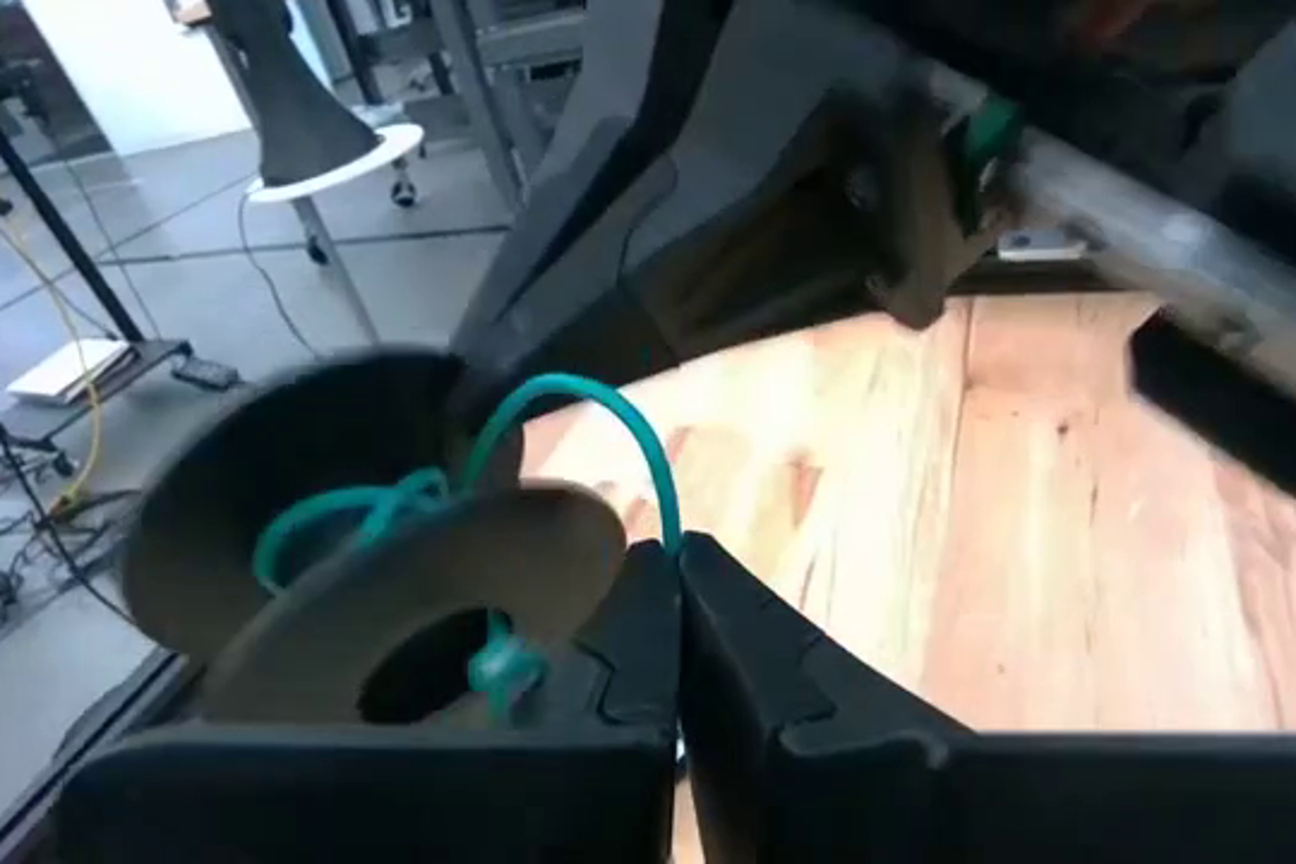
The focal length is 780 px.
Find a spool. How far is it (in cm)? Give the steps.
Location: (349, 423)
Edges: (128, 605), (450, 358)
Size in pixels = sqrt((450 - 128)**2 + (605 - 358)**2) = 406 px
Real size ~ 5.5 cm
Depth = focal length * real size / size in pixels = 780 * 5.5 / 406 = 10.6 cm
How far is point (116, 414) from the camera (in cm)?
250.0
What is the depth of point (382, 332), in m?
2.462
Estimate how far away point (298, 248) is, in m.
3.405
